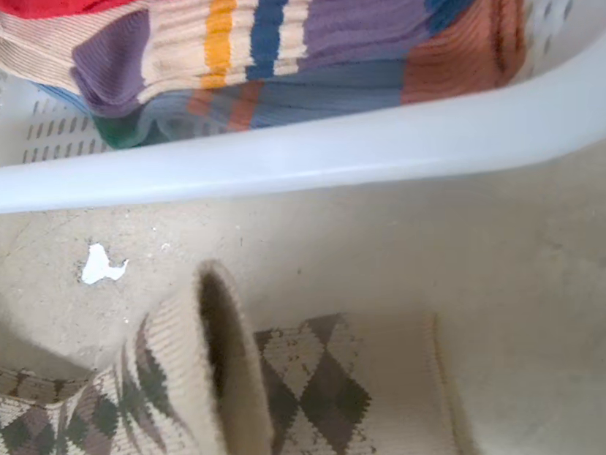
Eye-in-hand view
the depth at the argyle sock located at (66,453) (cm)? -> 19.8 cm
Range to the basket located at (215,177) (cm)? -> 10.8 cm
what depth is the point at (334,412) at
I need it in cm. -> 18.9 cm
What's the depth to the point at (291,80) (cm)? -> 20.5 cm
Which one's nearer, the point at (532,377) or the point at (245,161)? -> the point at (245,161)
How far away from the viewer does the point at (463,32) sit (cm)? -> 17.4 cm
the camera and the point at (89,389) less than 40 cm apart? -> yes
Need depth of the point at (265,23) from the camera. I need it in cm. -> 20.1 cm
